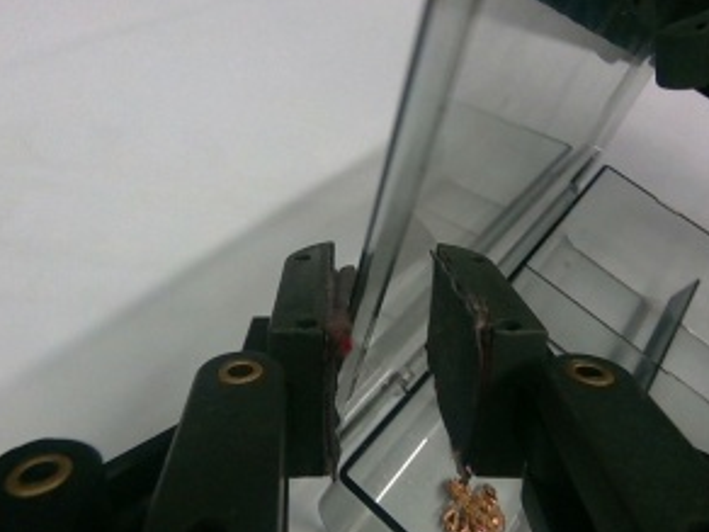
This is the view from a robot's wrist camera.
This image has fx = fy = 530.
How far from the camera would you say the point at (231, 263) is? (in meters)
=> Looks like 0.207 meters.
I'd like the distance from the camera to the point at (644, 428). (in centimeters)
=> That's 6.1 centimeters.
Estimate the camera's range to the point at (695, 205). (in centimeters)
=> Roughly 30.8 centimeters.
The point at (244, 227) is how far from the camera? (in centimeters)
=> Approximately 21.9 centimeters.
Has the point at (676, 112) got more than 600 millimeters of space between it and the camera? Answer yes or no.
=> No.
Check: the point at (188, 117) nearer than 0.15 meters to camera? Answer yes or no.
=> No.
